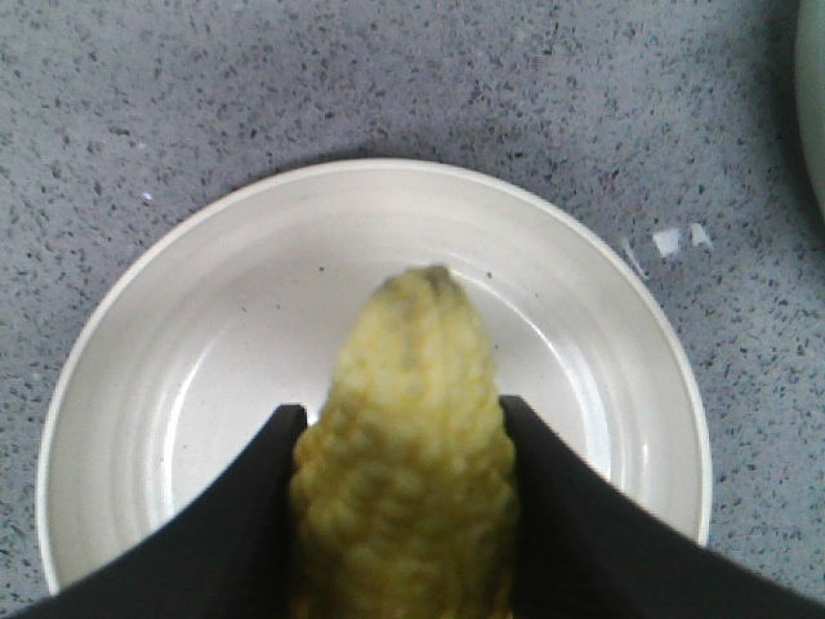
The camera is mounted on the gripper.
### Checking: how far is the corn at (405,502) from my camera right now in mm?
About 90 millimetres

